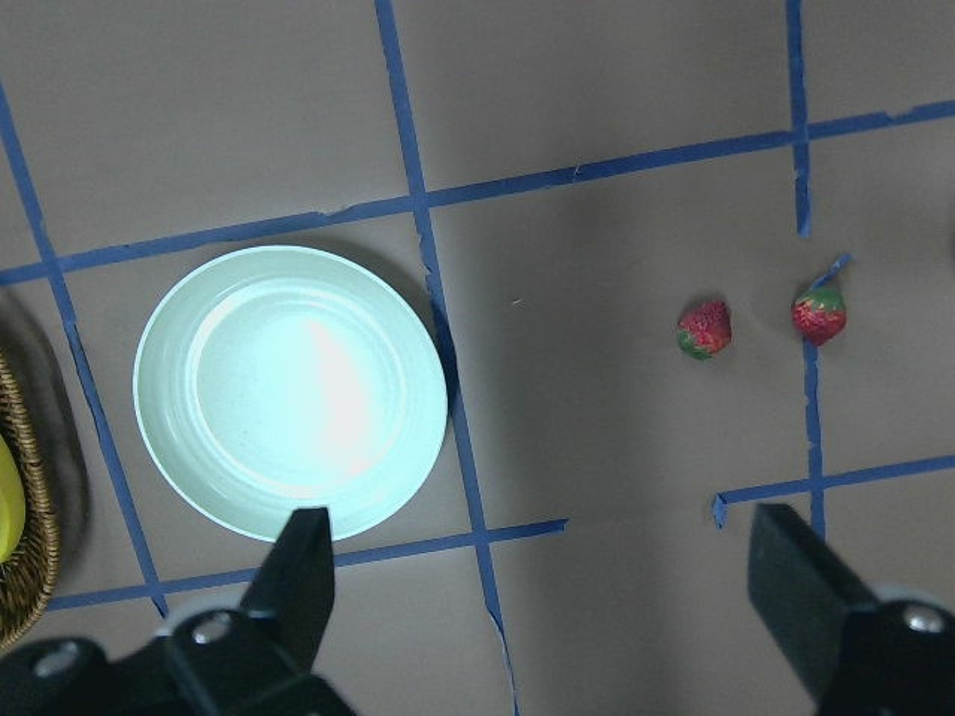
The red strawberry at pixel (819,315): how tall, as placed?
~2.8 cm
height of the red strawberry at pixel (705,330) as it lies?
~3.0 cm
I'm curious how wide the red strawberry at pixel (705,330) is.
~3.1 cm
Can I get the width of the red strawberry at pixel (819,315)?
~3.2 cm
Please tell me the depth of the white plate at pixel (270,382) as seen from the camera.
~45.7 cm
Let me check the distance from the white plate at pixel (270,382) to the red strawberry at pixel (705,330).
~27.9 cm
